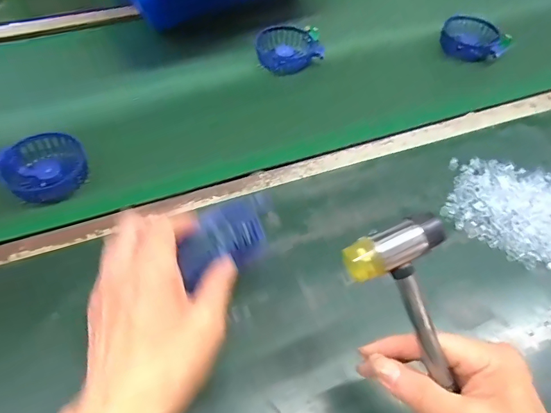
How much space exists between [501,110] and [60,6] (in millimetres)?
911

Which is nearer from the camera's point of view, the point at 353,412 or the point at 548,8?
the point at 353,412

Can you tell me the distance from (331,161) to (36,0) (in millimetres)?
789

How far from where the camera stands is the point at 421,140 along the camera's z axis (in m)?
0.526

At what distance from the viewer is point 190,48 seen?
80.5 centimetres

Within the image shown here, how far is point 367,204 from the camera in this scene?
46.7 cm

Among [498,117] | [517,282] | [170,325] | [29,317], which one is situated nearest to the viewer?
[170,325]

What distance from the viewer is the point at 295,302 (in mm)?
395

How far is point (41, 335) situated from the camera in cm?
37.6

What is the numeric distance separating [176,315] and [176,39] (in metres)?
0.685

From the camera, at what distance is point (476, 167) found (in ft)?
1.636

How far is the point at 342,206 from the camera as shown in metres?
0.466

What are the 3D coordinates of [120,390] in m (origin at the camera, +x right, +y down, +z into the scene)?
(-0.081, 0.096, 0.214)

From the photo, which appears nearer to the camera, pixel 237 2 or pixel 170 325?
pixel 170 325

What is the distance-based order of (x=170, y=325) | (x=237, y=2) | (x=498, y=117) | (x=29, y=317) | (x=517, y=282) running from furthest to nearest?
(x=237, y=2) → (x=498, y=117) → (x=517, y=282) → (x=29, y=317) → (x=170, y=325)

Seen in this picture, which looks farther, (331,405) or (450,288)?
(450,288)

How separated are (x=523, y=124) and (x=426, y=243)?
40.7 cm

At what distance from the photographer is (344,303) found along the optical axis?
39.1 cm

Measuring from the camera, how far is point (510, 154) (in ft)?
1.686

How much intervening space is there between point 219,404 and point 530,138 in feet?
1.599

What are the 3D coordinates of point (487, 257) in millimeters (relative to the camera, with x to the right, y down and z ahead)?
(225, 54, 433)

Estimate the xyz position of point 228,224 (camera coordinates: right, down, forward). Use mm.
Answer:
(-50, 19, 435)

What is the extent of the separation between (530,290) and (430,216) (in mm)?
254
